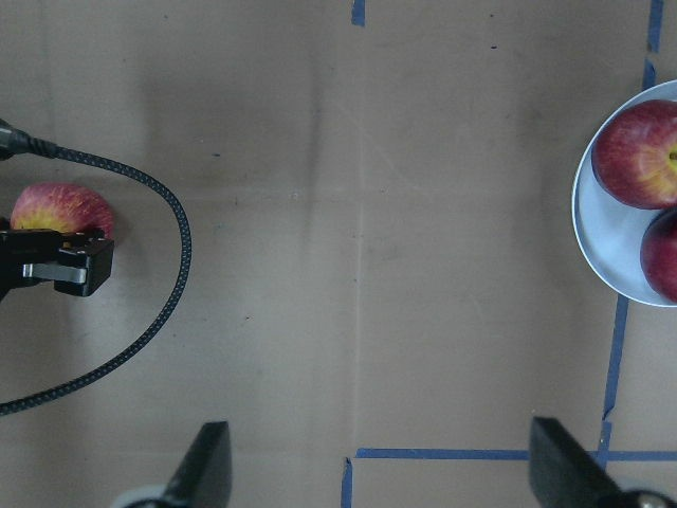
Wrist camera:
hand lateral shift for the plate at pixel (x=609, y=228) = Right 21 cm.
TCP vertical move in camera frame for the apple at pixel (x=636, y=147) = Up.
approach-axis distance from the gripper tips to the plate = 26 cm.
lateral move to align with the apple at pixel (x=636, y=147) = Right 19 cm.
